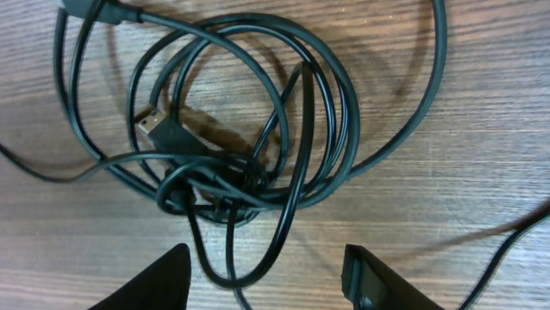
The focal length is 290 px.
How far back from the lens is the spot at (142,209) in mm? Roughly 174 millimeters.
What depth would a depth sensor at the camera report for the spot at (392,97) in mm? Roughly 128 millimeters.
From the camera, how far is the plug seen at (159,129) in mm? Roughly 132 millimeters.
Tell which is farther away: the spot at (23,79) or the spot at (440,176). The spot at (23,79).
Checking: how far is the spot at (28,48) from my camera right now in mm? Roughly 153 millimeters.
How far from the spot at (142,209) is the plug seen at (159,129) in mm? Roughly 67 millimeters.
